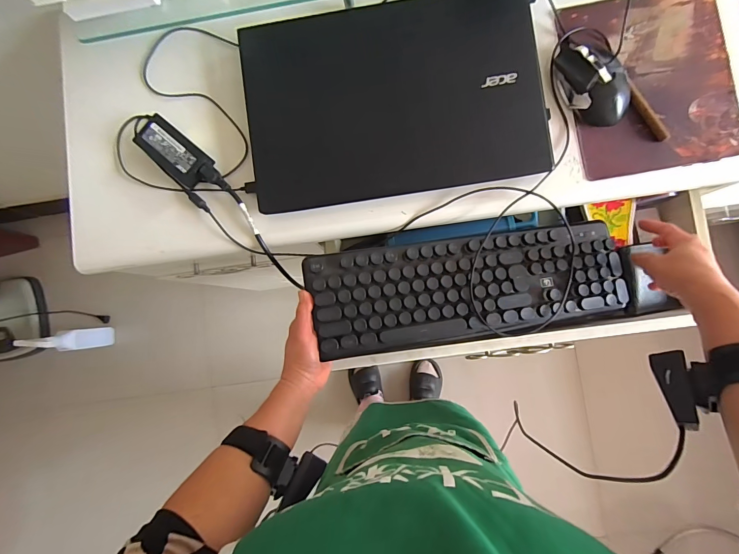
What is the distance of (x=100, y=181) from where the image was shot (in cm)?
50.1

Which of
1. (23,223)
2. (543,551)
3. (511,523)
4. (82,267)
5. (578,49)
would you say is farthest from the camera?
(23,223)

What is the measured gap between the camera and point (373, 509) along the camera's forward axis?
0.226 m

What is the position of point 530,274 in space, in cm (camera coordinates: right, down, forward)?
(21.8, -0.3, 47.0)

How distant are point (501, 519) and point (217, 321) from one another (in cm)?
121.1

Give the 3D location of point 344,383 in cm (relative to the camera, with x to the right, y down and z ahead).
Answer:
(-8.1, 35.3, 116.7)

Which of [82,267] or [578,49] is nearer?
[578,49]

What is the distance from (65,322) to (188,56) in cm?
119.9

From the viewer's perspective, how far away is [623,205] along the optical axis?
1.694 feet

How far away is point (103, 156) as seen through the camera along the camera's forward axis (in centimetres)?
50.1

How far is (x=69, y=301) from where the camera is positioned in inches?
50.64

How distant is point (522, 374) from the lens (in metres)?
1.091

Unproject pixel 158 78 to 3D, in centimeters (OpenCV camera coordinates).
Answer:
(-29.8, -28.1, 51.0)

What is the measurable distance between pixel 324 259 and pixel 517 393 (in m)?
0.912

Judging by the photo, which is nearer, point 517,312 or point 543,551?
point 543,551

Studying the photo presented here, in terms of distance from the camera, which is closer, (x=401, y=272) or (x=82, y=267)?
(x=401, y=272)

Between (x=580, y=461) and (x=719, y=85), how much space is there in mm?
1049

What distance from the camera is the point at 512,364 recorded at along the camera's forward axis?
1.098 m

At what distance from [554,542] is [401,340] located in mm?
261

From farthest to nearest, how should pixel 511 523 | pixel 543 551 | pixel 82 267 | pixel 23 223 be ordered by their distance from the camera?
pixel 23 223
pixel 82 267
pixel 511 523
pixel 543 551

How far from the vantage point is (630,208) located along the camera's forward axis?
514mm

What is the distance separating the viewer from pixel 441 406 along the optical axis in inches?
28.38

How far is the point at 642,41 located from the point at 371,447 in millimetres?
632
